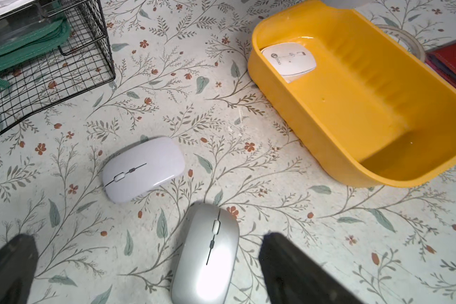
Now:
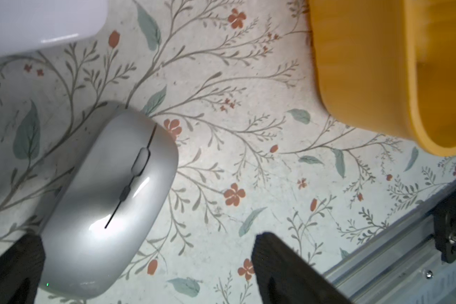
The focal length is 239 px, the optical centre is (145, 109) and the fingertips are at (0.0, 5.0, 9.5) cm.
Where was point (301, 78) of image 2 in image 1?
[308, 166]
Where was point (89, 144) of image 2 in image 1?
[189, 224]
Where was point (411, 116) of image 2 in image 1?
[364, 172]
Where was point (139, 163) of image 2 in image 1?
[215, 228]
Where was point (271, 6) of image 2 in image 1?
[268, 134]
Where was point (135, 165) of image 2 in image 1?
[213, 230]
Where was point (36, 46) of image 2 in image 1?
[159, 184]
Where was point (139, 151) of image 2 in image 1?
[213, 222]
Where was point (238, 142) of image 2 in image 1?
[280, 214]
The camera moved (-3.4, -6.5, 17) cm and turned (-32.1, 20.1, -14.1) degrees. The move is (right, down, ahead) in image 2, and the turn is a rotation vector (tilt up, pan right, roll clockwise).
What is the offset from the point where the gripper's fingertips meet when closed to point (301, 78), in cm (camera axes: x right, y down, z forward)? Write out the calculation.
Same point in image 1: (308, 166)
Lens distortion: small
Corrected for the turn = (308, 166) rotated by (32.1, -20.1, 14.1) degrees = (204, 54)
Disparity in x = 204 − 301 = -97 px
Pixels from centre = 204 − 145 = 59 px
Depth = (focal length × move right − pixels from centre × move ahead) / disparity = (239 × (-3.4) − 59 × 17) / (-97) = (-812.6 − 1003) / (-97) = -1815.6 / (-97) = 18.7 cm
Right of the camera ≈ 12.3 cm
Down from the camera ≈ -2.3 cm
Offset = (right, down, depth) − fingertips = (12.3, -2.3, 18.7) − (0.0, 5.0, 9.5) = (12.3, -7.3, 9.2) cm
Between the fingers? no
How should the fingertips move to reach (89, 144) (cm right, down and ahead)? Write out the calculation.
Same point in image 1: (189, 224)
Lens distortion: small, but non-square pixels can throw off triangulation
Estimated depth ≈ 13.8 cm
Right of the camera = (x − centre x) × depth / focal length = (89 − 145) × 13.8 / 239 = -3.2 cm
Down from the camera = (y − centre y) × depth / focal length = (144 − 109) × 13.8 / 239 = 2.0 cm
Offset = (right, down, depth) − fingertips = (-3.2, 2.0, 13.8) − (0.0, 5.0, 9.5) = (-3.2, -3.0, 4.3) cm
Between the fingers? no
